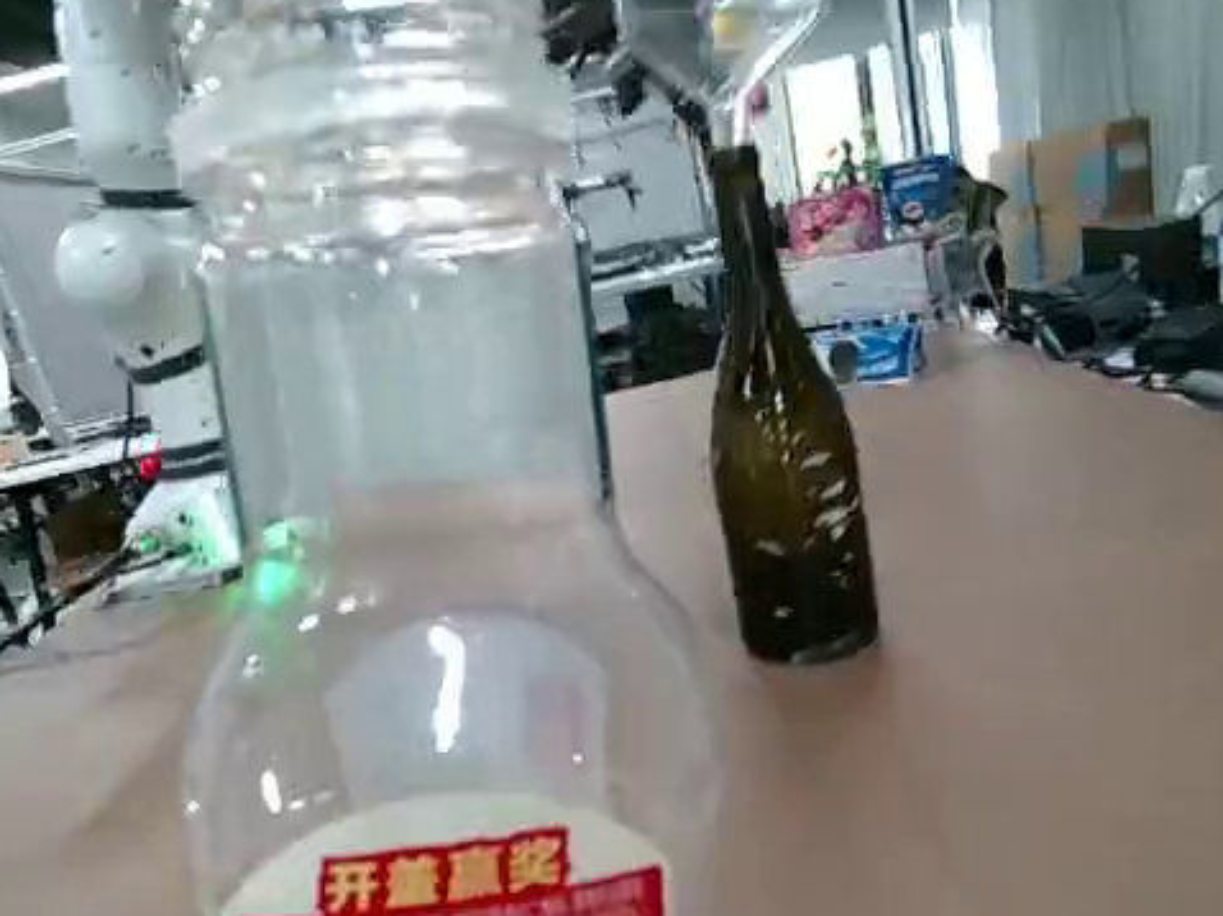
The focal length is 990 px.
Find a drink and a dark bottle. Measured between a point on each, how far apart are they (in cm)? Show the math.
Drink: at (454, 781), depth ≈ 8.7 cm
Dark bottle: at (784, 441), depth ≈ 55.8 cm
Difference in the image plane ≈ 16.7 cm
Depth difference = 55.8 − 8.7 = 47.1 cm
Straight-line distance = √(difference in the image plane² + depth difference²) = √(16.7² + 47.1²) = 50.0 cm
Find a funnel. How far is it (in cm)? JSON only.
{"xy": [715, 39], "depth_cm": 51.4}
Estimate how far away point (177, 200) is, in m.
1.039
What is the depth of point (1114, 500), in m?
0.732
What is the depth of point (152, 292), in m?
1.012
